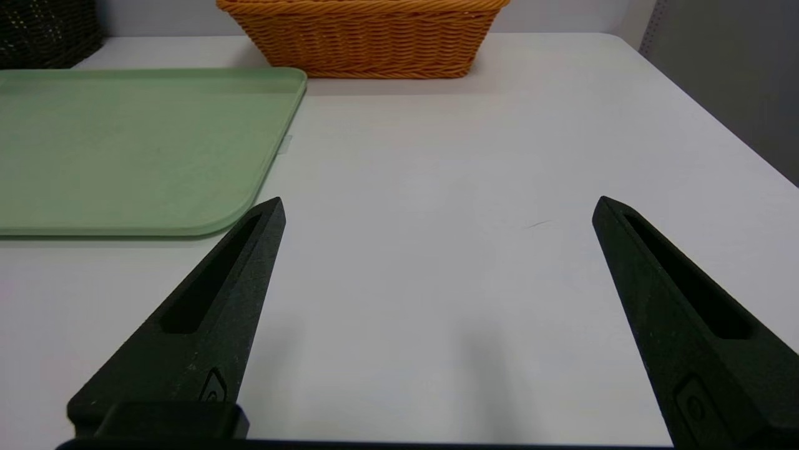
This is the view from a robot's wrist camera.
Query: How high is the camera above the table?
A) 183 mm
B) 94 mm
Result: A
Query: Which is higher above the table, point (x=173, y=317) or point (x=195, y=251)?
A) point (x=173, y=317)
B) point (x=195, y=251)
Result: A
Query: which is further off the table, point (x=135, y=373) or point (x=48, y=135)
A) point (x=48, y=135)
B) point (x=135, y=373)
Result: B
